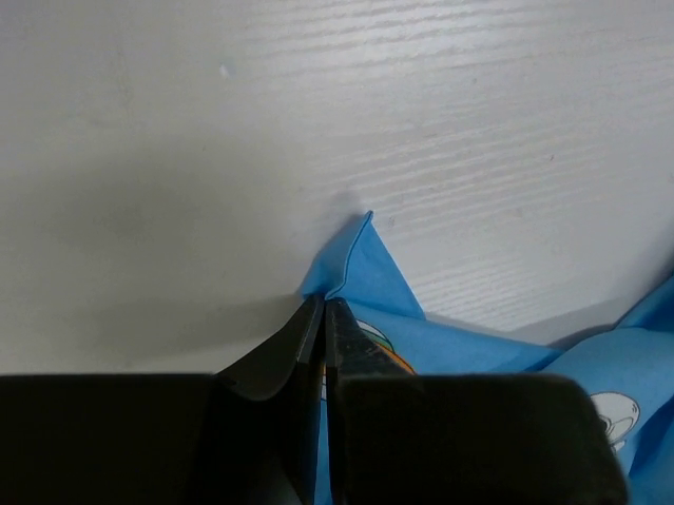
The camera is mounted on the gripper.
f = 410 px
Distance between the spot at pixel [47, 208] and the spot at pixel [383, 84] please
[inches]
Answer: roughly 4.4 in
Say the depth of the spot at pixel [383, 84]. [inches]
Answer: roughly 5.2 in
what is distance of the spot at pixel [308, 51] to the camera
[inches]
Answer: roughly 4.9 in
